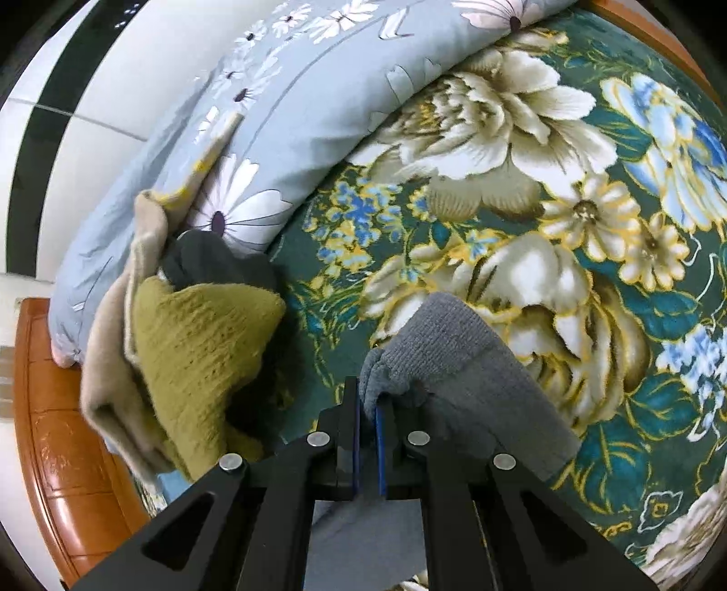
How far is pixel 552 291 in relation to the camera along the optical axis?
0.568 feet

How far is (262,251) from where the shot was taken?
0.32 meters

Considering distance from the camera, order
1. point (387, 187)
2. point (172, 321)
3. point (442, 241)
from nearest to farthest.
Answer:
point (172, 321)
point (442, 241)
point (387, 187)

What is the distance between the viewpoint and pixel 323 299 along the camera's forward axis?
0.28m

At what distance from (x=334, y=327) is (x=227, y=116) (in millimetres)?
357

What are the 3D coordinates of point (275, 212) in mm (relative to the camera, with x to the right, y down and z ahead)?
(-98, -110, 286)

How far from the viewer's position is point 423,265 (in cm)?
22.8

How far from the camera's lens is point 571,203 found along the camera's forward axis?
0.545 ft

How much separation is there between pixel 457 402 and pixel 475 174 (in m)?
0.19

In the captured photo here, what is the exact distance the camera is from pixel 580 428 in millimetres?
147

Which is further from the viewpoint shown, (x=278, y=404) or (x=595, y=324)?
(x=278, y=404)

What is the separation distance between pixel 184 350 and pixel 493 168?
29.8 cm

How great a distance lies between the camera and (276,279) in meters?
0.32

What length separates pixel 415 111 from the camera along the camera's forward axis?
0.797 feet

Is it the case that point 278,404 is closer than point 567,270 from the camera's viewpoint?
No

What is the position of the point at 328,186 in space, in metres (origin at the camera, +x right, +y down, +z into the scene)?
(-0.039, -0.139, 0.288)

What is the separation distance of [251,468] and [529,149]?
28.5 centimetres

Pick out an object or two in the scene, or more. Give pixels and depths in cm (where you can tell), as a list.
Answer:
- bedspread (522,218): 18.9 cm
- olive knit (199,355): 18.6 cm
- pale blue quilt (255,150): 28.7 cm
- beige cloth (113,363)
